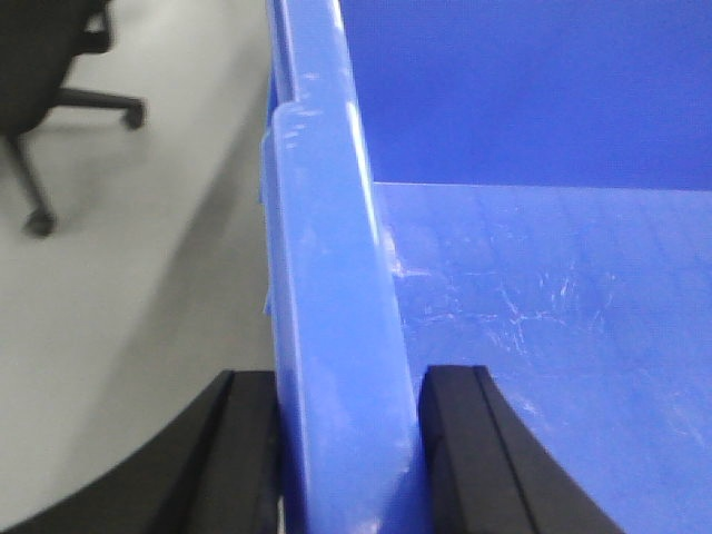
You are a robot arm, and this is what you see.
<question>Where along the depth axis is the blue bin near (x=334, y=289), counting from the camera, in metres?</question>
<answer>0.110 metres.</answer>
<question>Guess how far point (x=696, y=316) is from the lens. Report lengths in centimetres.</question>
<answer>33.8 centimetres.</answer>
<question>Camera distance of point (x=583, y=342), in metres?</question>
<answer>0.311 metres.</answer>
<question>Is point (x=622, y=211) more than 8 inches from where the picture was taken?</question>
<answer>Yes.</answer>
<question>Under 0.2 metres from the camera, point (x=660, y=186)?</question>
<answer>No.</answer>
